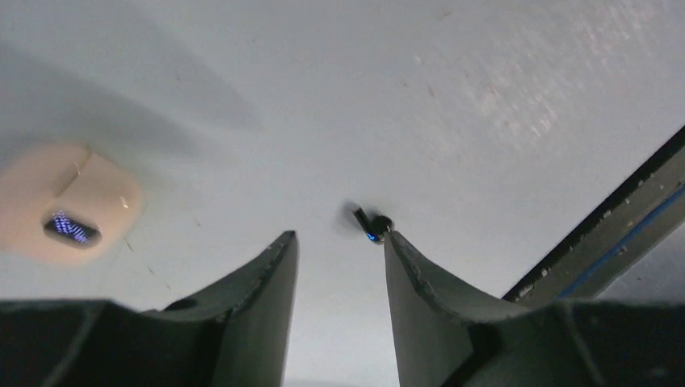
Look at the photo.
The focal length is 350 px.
Of pixel <355, 63> and pixel <392, 197>, nearest the camera position is pixel <355, 63>.
The scene depth at pixel <222, 179> is 17.3 cm.
The camera sees pixel <166, 255> at a depth of 18.6 cm.
